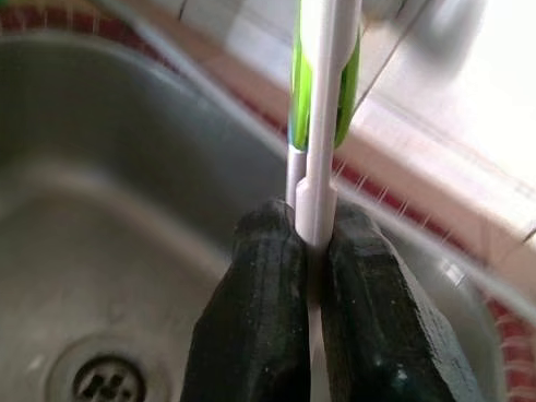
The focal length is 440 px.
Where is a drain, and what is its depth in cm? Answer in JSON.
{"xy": [106, 400], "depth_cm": 29.7}
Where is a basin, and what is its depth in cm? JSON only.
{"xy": [86, 187], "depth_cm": 38.8}
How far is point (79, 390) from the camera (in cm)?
29.3
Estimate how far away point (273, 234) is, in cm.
7.4
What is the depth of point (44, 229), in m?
0.359
